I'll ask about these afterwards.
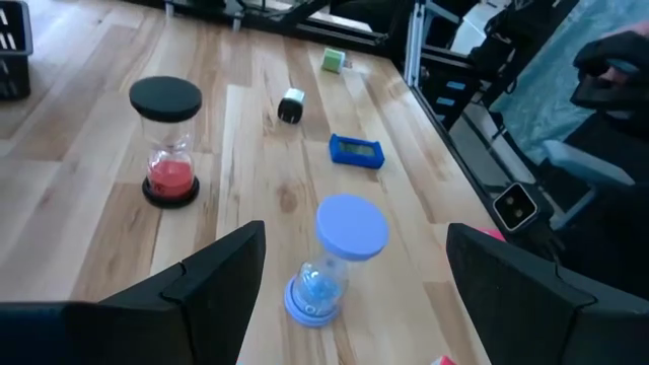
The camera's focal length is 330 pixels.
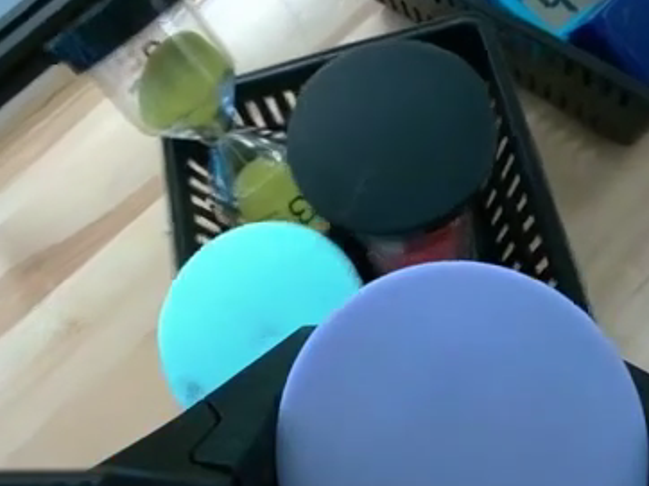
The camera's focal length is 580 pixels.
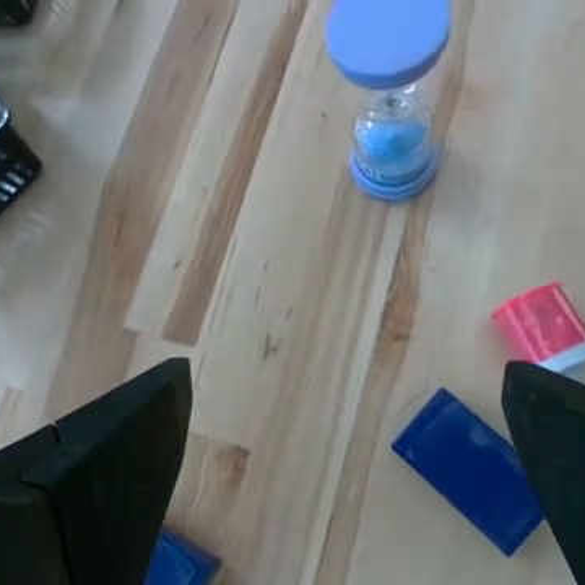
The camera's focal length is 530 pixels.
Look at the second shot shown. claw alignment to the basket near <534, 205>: right 3.6 cm and up 1.3 cm
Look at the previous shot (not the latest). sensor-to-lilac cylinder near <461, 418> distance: 6.7 cm
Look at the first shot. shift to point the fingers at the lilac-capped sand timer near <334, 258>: left 0.6 cm and down 4.8 cm
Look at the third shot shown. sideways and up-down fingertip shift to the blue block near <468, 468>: right 6.0 cm and down 8.4 cm
